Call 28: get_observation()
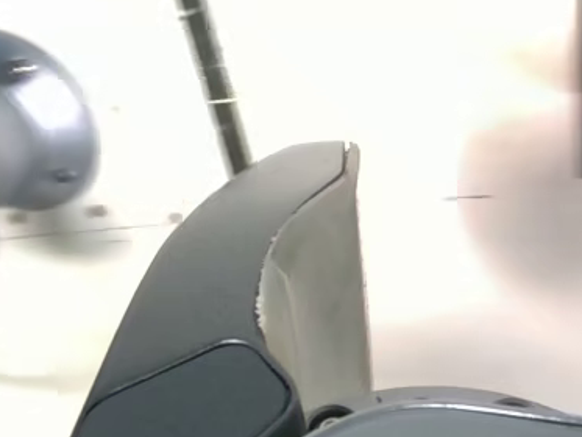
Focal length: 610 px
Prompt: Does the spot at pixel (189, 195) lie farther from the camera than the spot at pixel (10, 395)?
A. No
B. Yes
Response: A

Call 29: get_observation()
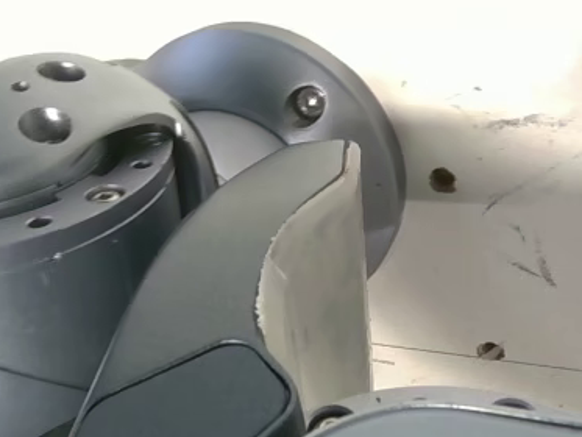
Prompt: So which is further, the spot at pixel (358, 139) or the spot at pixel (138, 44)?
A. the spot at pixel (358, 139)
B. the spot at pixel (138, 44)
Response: B

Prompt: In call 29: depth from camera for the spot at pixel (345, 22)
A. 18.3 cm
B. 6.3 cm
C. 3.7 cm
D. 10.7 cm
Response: A

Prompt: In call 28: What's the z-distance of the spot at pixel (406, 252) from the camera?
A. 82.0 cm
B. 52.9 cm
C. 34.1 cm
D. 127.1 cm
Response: C

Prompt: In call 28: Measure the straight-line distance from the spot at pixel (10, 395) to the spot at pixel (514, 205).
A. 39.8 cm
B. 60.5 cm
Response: A

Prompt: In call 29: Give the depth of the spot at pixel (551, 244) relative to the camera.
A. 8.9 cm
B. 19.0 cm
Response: B

